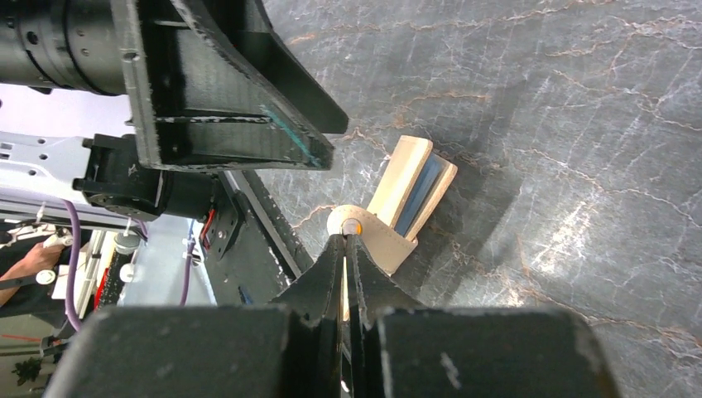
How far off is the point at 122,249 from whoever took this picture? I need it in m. 0.751m
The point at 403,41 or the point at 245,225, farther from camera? the point at 245,225
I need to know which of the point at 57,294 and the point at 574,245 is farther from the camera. the point at 57,294
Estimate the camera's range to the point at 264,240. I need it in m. 0.371m
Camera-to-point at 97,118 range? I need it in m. 0.622m
